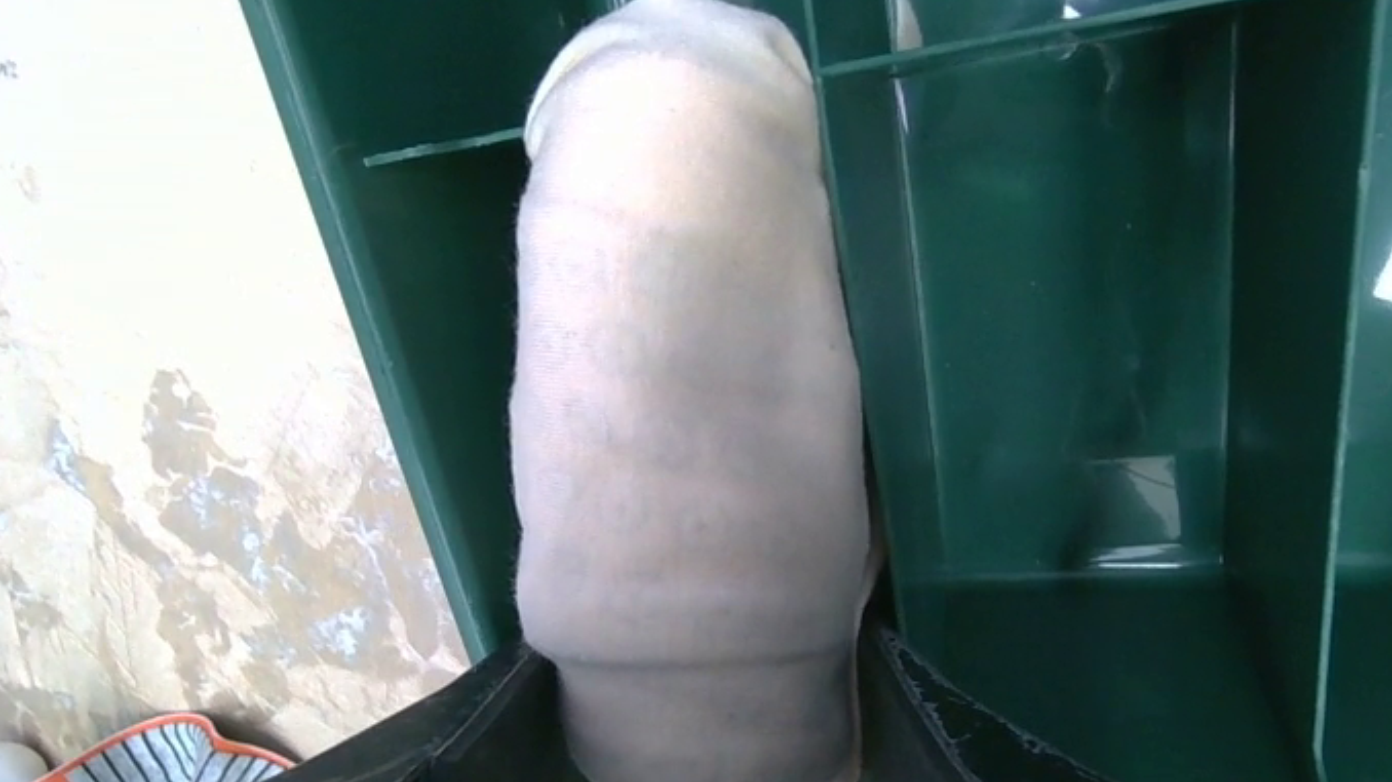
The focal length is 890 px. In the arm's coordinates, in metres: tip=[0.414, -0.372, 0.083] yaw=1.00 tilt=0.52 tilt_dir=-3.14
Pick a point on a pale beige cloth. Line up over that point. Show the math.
Pale beige cloth: at (690, 489)
Spot straight below the gripper: (715, 628)
Offset right in the picture: about 0.006 m, ignoring height (the point only appears left of the landing spot because of the viewpoint)
Offset up in the picture: about 0.036 m
Picture right, in the arm's axes = (cos(yaw), sin(yaw)) = (cos(1.00), sin(1.00)) = (0.540, 0.841)
Picture up, in the arm's axes = (-sin(yaw), cos(yaw)) = (-0.841, 0.540)
Move = offset right * picture right + offset up * picture up = 0.006 * (0.540, 0.841) + 0.036 * (-0.841, 0.540) = (-0.027, 0.024) m
New position = tip + move = (0.414, -0.372) + (-0.027, 0.024) = (0.387, -0.348) m
Distance to move = sqrt((-0.027)^2 + 0.024^2) = 0.036 m
Lined up before the move (within 0.02 m)? 0.036 >= 0.02, so no
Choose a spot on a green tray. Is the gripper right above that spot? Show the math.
Green tray: at (1228, 210)
Spot straight below the gripper: (715, 628)
Offset right in the picture: about 0.076 m
Offset up in the picture: about 0.064 m
Picture right, in the arm's axes = (cos(yaw), sin(yaw)) = (cos(1.00), sin(1.00)) = (0.540, 0.841)
Picture up, in the arm's axes = (-sin(yaw), cos(yaw)) = (-0.841, 0.540)
Move = offset right * picture right + offset up * picture up = 0.076 * (0.540, 0.841) + 0.064 * (-0.841, 0.540) = (-0.013, 0.098) m
New position = tip + move = (0.414, -0.372) + (-0.013, 0.098) = (0.401, -0.274) m
Distance to move = sqrt((-0.013)^2 + 0.098^2) = 0.099 m
Lined up (within 0.02 m)? 0.099 >= 0.02, so no
